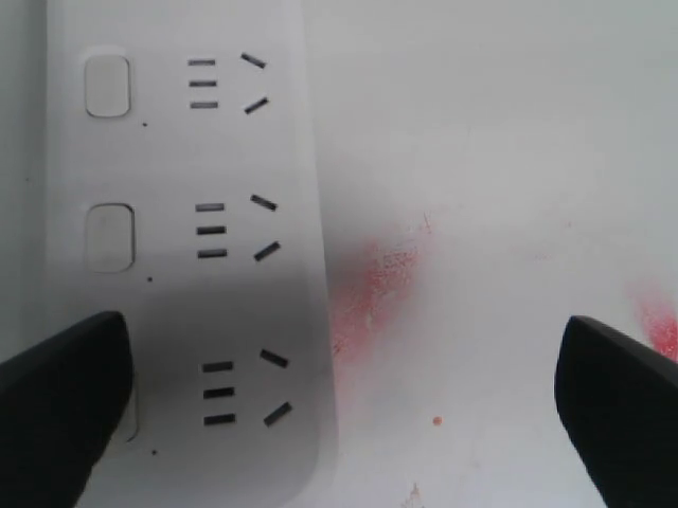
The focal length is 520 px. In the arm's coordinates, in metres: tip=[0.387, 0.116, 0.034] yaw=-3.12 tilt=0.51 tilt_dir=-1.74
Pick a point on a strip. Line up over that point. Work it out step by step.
Strip: at (286, 407)
Where the gripper would land: (327, 366)
Offset right in the picture ≈ -0.012 m
Offset up in the picture ≈ -0.010 m
Picture right, in the arm's axes = (cos(yaw), sin(yaw)) = (cos(-3.12), sin(-3.12)) = (-1.000, -0.022)
Picture up, in the arm's axes = (-sin(yaw), cos(yaw)) = (0.022, -1.000)
Move = offset right · picture right + offset up · picture up = -0.012 · (-1.000, -0.022) + (-0.010) · (0.022, -1.000) = (0.012, 0.010) m
New position = tip + move = (0.387, 0.116) + (0.012, 0.010) = (0.399, 0.126) m
Distance to move = √(0.012² + 0.010²) = 0.016 m
Lined up before moving (within 0.02 m)? 0.016 < 0.02, so yes
